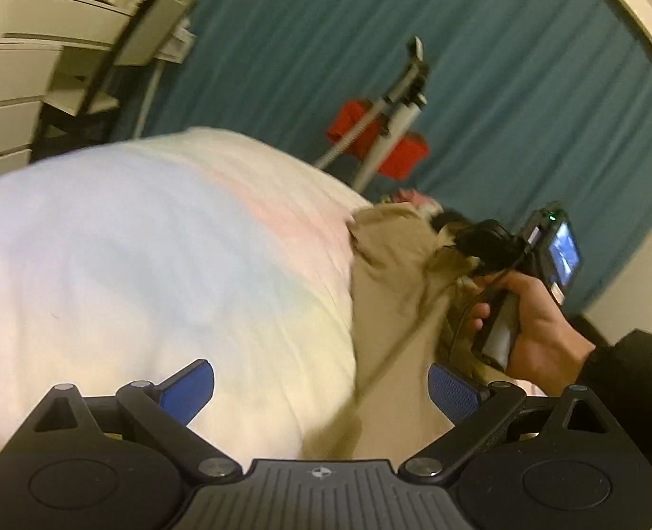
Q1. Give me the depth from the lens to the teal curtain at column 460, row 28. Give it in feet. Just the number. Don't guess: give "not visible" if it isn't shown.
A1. 4.5

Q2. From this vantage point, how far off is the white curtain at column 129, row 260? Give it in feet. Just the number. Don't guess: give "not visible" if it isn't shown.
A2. not visible

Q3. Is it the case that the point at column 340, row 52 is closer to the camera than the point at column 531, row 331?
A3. no

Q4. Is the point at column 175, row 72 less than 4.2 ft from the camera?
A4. no

